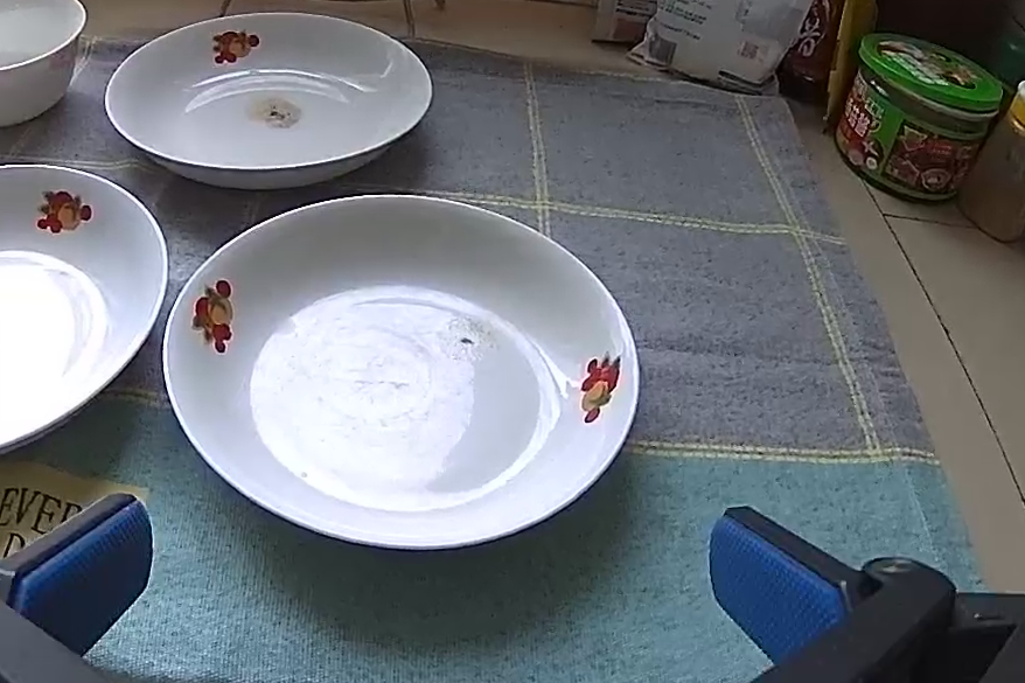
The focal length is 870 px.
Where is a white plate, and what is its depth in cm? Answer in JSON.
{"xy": [395, 373], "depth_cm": 34.9}
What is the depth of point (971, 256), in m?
0.464
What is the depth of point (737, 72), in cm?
55.4
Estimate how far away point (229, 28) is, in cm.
51.9
